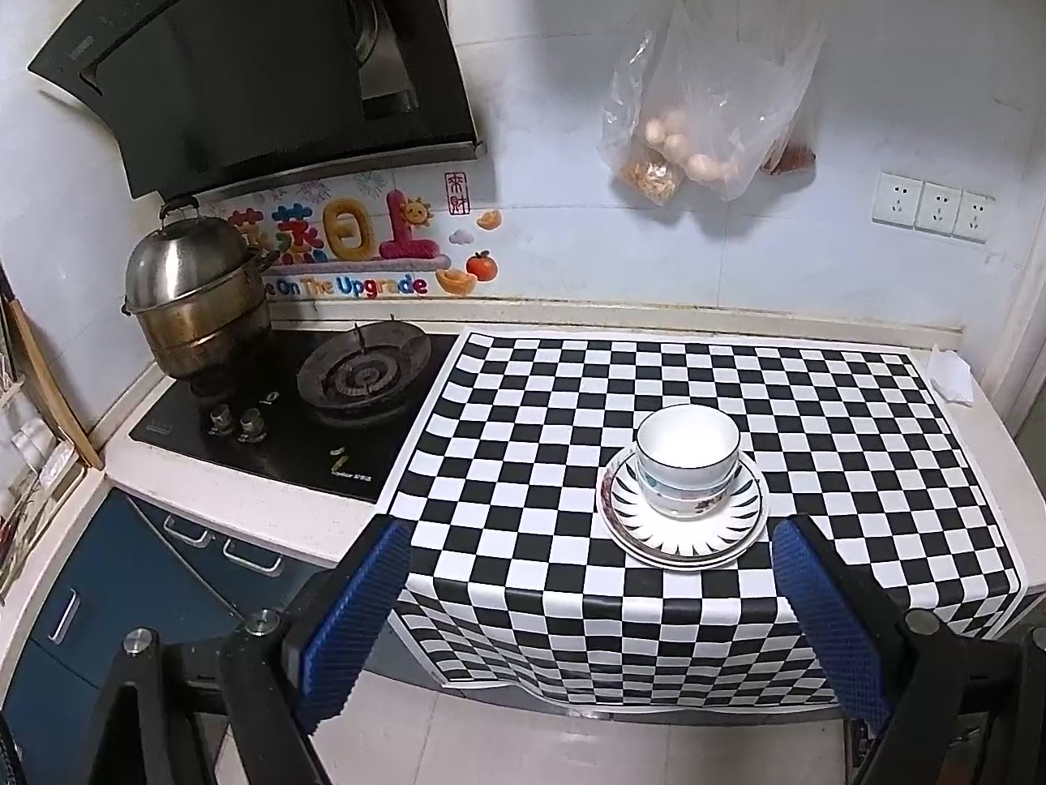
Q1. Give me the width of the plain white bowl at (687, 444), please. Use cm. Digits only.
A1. 10.9

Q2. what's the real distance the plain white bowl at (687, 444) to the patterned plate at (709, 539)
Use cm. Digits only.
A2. 11.9

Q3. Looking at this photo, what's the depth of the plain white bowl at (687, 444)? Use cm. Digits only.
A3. 51.8

